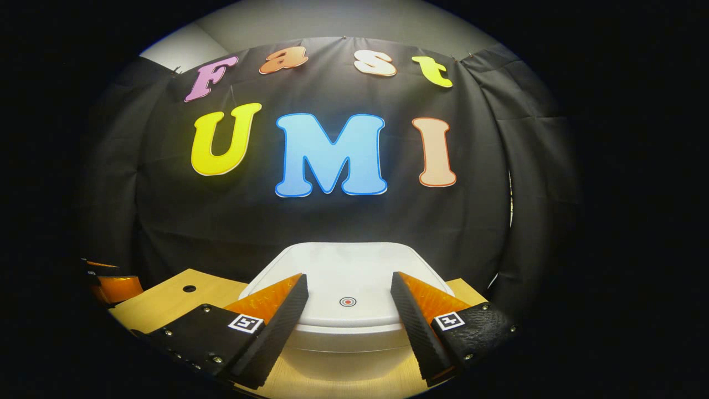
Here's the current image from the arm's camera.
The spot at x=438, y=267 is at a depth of 552 millimeters.
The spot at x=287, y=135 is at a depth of 479 millimeters.
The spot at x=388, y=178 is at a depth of 519 millimeters.
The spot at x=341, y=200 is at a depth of 507 millimeters.
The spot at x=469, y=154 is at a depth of 532 millimeters.
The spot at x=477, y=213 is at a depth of 545 millimeters.
